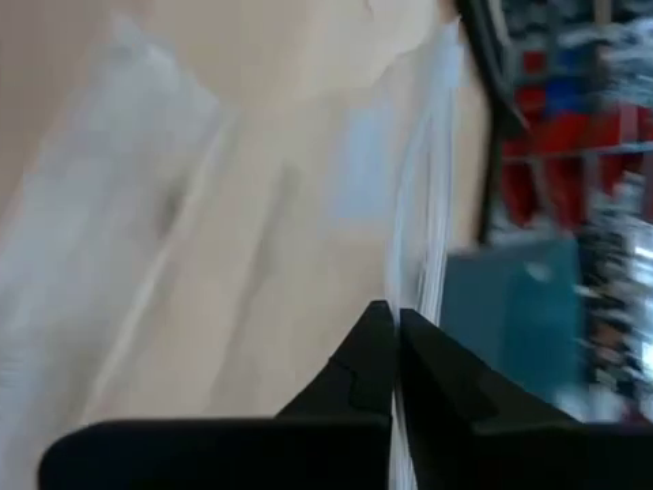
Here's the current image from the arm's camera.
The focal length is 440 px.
The difference in camera distance, point (544, 89) minus the thin white strip near (437, 204), is 100 in.
Point (597, 55) has a depth from the camera of 111 in.
As for point (301, 248) and point (574, 302), the farther away is point (574, 302).
Point (313, 49) sits 10 in from the camera.
